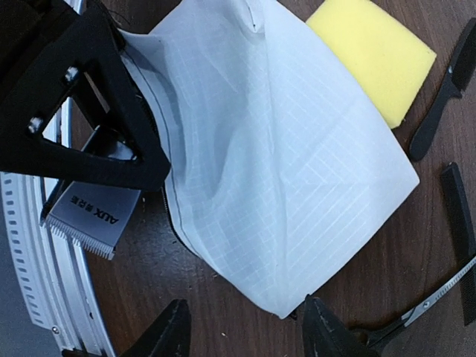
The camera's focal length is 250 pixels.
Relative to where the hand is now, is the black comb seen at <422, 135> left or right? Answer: Right, I think.
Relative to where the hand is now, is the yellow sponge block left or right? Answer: Right, I think.
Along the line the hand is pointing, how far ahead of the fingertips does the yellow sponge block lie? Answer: Something like 8.8cm.
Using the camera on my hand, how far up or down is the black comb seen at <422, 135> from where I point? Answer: Move 5.3cm up.
